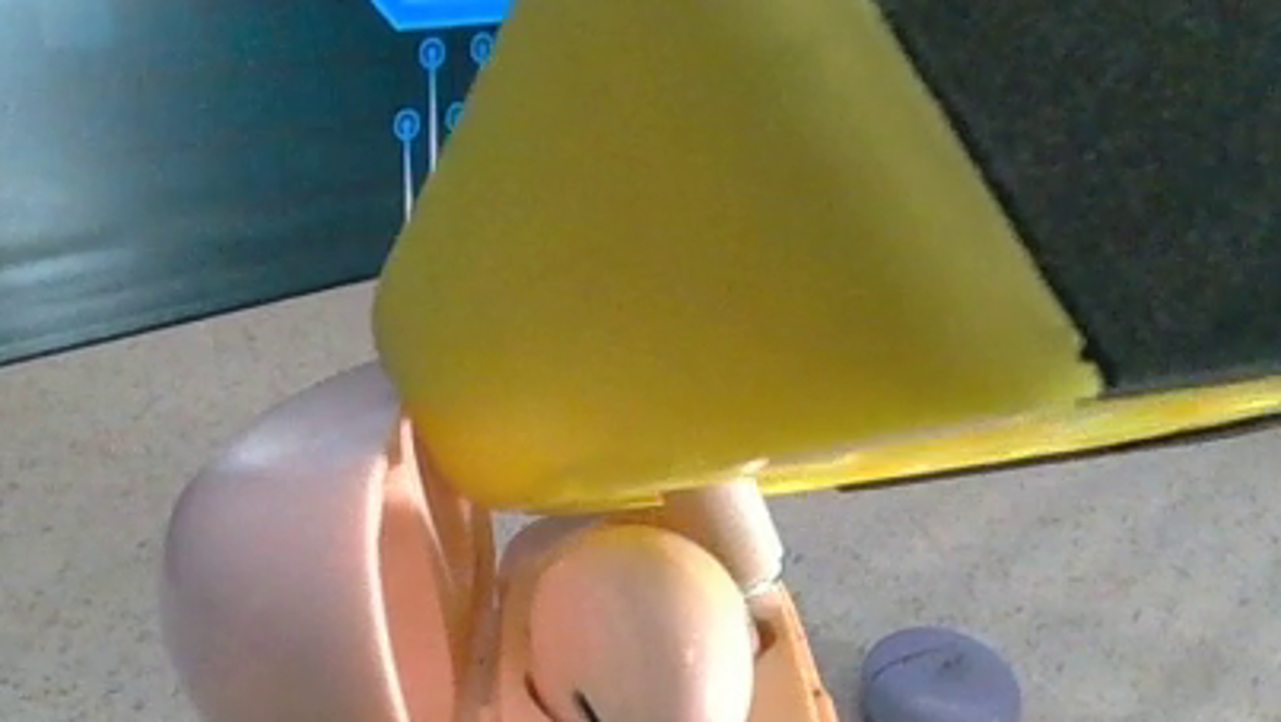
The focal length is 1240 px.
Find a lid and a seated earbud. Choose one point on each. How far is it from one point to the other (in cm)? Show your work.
Lid: at (325, 567), depth ≈ 6.0 cm
Seated earbud: at (637, 615), depth ≈ 6.7 cm
Offset across the image ≈ 1.5 cm
Depth offset = 6.7 − 6.0 = 0.7 cm
Straight-line distance = √(offset across the image² + depth offset²) = √(1.5² + 0.7²) = 1.7 cm
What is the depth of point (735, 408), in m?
0.057
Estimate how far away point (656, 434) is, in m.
0.061
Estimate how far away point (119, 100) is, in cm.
58.3
